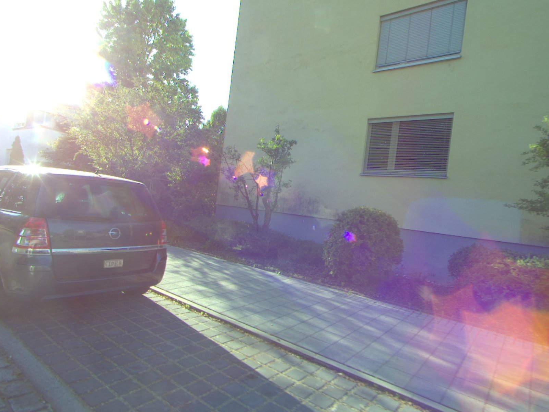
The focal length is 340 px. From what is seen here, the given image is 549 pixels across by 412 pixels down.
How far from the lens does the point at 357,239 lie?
6032 millimetres

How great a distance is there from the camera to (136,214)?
4.09 meters

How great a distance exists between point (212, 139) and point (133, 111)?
59.7ft

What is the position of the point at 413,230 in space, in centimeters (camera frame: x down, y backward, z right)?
(57, -821, 345)

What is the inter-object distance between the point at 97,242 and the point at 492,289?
18.0 feet

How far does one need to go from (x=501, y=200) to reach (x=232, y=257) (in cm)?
613

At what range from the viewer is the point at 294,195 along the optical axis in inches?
422

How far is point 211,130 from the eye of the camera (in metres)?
28.0

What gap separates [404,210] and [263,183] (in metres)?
3.90

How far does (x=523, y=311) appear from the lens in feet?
15.3

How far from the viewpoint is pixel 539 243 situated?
658 cm

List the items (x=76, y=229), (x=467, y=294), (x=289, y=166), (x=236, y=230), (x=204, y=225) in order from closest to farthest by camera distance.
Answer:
(x=76, y=229) → (x=467, y=294) → (x=236, y=230) → (x=204, y=225) → (x=289, y=166)

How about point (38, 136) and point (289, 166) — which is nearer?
point (289, 166)

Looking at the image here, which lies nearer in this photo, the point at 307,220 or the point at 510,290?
the point at 510,290

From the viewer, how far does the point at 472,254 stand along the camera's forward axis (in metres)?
5.97

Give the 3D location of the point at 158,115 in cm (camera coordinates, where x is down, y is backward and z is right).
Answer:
(-293, -1174, -391)

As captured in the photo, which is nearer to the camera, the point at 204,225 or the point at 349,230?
the point at 349,230

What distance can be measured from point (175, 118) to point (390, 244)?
8.86 m

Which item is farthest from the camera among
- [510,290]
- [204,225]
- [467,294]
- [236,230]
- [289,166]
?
[289,166]

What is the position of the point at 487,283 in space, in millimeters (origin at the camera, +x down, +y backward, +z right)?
(1149, -5086, 3306)

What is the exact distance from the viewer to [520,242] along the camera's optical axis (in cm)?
677

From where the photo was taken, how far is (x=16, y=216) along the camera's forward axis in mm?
3456

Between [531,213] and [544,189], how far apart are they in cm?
54
